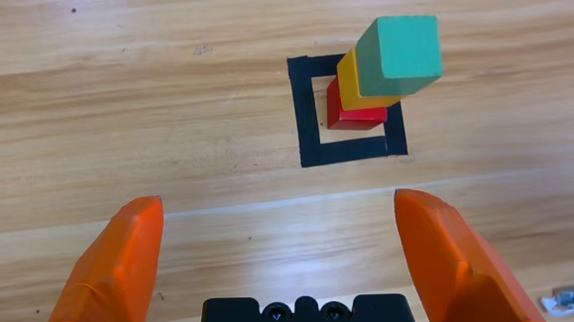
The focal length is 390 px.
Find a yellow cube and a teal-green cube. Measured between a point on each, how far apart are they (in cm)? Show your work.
Yellow cube: at (352, 100), depth ≈ 29.6 cm
Teal-green cube: at (399, 53), depth ≈ 24.5 cm
Offset in the image plane ≈ 2.5 cm
Depth offset = 29.6 - 24.5 = 5.1 cm
Straight-line distance = √(offset in the image plane² + depth offset²) = √(2.5² + 5.1²) = 5.7 cm
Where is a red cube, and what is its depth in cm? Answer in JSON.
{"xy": [368, 118], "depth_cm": 32.3}
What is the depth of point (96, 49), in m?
0.351
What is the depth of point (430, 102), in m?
0.369
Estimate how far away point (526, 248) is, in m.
0.364
